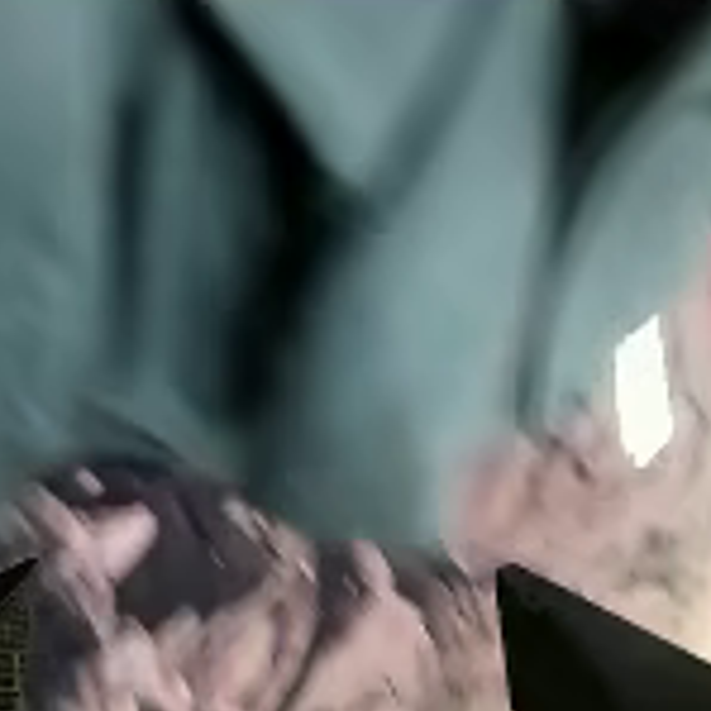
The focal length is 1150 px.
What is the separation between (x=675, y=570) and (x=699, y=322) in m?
0.10

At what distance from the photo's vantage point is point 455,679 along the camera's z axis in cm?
36.9

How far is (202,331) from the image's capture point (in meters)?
0.25

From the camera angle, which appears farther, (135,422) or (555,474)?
(555,474)

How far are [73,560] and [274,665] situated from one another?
0.08 m

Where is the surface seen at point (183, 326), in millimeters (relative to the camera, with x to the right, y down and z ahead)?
(-38, -6, 250)

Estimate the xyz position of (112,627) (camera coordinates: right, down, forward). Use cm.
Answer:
(-5.7, 6.4, 26.2)

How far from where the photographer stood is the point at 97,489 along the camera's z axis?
24.7cm

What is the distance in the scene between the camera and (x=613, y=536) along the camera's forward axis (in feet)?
1.33

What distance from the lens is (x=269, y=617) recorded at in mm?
299

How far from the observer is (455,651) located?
1.195 ft

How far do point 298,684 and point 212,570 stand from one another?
0.06 m

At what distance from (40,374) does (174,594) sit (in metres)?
0.07

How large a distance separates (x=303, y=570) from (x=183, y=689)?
0.04m

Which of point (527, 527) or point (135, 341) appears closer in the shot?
point (135, 341)

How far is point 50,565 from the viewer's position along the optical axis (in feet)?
0.80

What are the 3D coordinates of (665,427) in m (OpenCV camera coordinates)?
(0.106, 0.025, 0.404)

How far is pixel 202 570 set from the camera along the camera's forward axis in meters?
0.28

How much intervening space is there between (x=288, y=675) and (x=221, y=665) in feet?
0.09

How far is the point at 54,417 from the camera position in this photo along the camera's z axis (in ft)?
0.77

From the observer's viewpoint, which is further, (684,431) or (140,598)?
(684,431)
